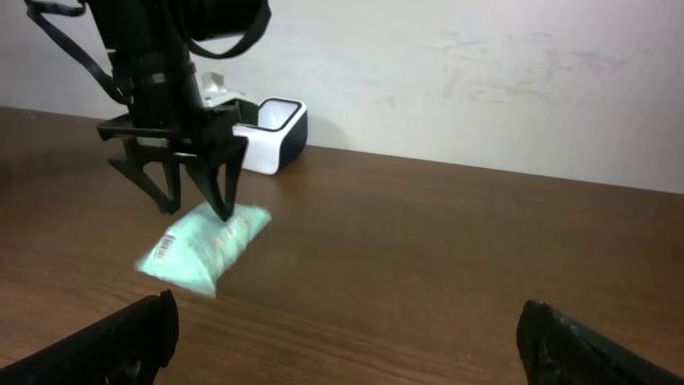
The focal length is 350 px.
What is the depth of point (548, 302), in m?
0.333
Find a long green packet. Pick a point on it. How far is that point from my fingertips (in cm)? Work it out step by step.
Where the fingertips would meet: at (338, 318), depth ≈ 9.5 cm
Long green packet: at (200, 246), depth ≈ 32.6 cm
Ahead = object depth - fingertip depth = 32.6 - 9.5 = 23.1 cm
Right of the fingertips ≈ -13.0 cm
Down from the fingertips ≈ 1.7 cm
Total distance = √(ahead² + right² + down²) = √(23.1² + (-13.0)² + 1.7²) = 26.6 cm
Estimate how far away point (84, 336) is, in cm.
6.9
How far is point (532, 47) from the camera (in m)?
0.497
